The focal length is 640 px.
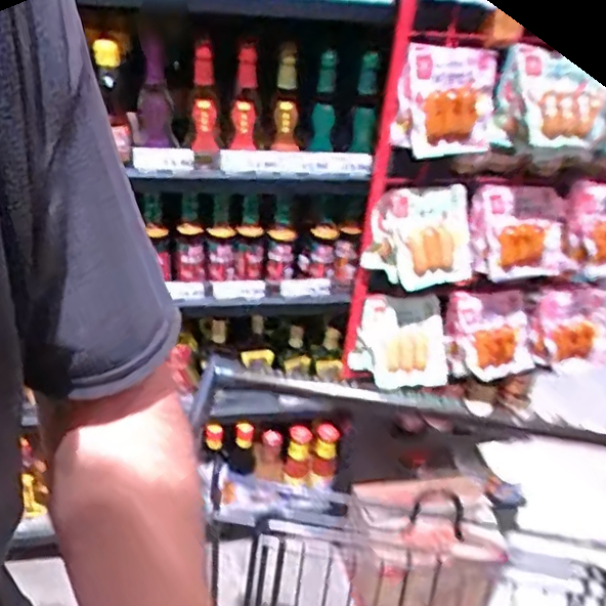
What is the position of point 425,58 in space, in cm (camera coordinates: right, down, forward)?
(15.3, -30.6, 79.5)

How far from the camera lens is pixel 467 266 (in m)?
1.05

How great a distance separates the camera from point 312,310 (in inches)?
48.64

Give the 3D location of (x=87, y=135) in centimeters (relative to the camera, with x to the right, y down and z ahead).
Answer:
(-9.5, -7.4, 28.0)

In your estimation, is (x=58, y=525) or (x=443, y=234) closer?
(x=58, y=525)

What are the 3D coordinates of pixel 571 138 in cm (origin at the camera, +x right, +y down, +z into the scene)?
(30.2, -18.5, 71.4)

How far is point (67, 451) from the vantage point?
36.9 centimetres

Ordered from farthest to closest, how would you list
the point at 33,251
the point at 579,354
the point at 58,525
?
the point at 579,354 → the point at 58,525 → the point at 33,251

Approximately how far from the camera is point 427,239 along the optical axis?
940mm

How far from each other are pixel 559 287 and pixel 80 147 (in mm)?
970

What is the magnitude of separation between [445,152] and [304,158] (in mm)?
236

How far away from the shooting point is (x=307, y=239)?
1161 mm

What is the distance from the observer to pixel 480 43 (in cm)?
82.1

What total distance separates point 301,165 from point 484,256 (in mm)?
326

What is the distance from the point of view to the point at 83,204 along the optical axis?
291 millimetres

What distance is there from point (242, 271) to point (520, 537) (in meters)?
0.70

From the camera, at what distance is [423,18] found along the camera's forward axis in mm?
807

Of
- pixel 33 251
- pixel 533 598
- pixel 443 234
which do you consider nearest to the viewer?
pixel 33 251

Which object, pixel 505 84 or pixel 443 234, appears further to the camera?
pixel 443 234

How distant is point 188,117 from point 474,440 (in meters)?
0.92

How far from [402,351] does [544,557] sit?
0.52m

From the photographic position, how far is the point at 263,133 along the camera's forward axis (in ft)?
3.24

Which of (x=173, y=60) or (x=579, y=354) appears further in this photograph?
(x=579, y=354)
